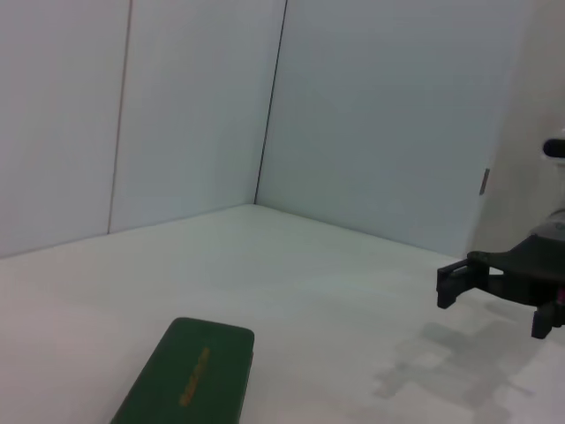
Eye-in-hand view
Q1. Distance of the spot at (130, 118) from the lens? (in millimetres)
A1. Roughly 658 mm.

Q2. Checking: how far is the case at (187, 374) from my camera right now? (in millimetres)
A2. 365 mm.

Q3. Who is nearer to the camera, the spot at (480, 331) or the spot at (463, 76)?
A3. Closer: the spot at (480, 331)

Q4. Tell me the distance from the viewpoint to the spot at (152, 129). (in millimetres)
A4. Somewhere near 700 mm.

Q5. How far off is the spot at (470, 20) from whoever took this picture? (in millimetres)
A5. Roughly 809 mm from the viewpoint.

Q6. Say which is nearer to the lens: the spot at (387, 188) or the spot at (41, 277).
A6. Looks like the spot at (41, 277).

